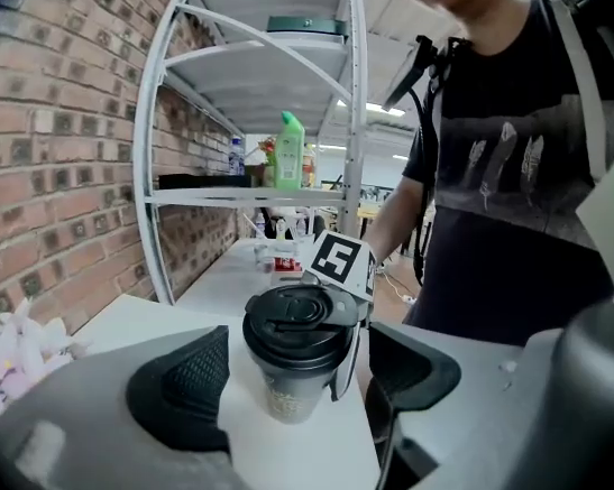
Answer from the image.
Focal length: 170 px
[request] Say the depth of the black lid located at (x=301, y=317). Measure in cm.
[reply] 11.4 cm
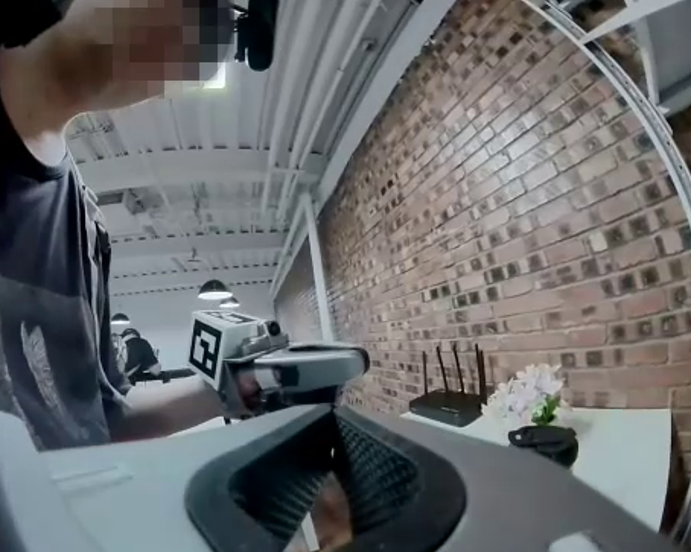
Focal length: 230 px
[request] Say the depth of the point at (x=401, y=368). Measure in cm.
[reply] 126.1 cm
